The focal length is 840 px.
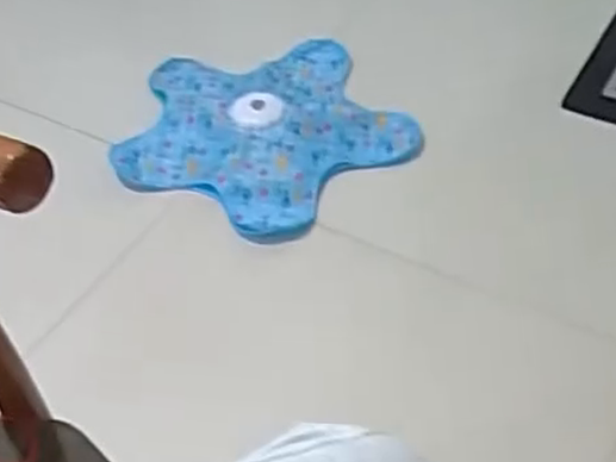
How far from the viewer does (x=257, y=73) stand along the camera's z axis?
5.205 ft

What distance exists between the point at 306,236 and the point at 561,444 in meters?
0.529

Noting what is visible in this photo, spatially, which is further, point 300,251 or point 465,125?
point 465,125

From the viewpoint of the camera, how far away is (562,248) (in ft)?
4.657

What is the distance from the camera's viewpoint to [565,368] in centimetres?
135.9

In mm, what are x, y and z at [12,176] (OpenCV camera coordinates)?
(-164, -30, 459)

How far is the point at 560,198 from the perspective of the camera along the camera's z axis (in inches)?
56.55

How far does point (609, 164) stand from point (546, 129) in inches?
4.81

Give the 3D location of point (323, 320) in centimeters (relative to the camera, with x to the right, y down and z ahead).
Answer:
(2.6, 15.2, 143.0)

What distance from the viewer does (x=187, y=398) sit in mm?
1468

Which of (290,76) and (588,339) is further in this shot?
(290,76)

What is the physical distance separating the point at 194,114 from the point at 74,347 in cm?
46.6

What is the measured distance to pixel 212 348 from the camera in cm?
146.6

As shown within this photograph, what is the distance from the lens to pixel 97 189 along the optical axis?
1456 mm

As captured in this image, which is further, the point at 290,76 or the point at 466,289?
the point at 290,76

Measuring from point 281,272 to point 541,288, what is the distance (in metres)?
0.419

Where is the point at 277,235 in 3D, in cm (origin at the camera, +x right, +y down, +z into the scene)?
(-5.1, 0.7, 138.7)

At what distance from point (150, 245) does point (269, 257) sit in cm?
21.5

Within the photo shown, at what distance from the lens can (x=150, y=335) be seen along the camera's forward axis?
4.819 feet

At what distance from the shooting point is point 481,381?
1.410 m

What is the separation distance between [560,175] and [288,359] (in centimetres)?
55.2
